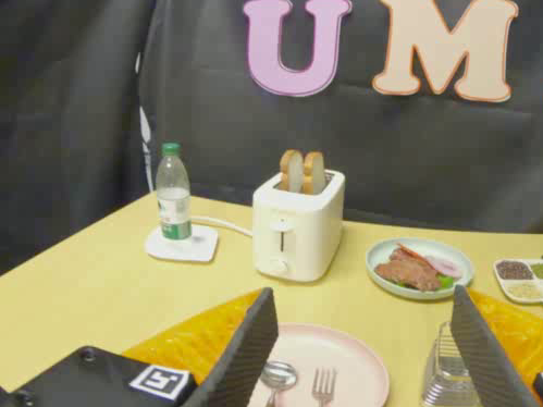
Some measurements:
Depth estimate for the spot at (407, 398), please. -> 341 millimeters or so.
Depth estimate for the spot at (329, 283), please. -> 580 millimeters or so.
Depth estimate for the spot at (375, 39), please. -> 726 millimeters or so.
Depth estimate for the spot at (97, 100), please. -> 890 millimeters or so.
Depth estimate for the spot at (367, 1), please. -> 699 millimeters or so.
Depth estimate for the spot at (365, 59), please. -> 753 millimeters or so.
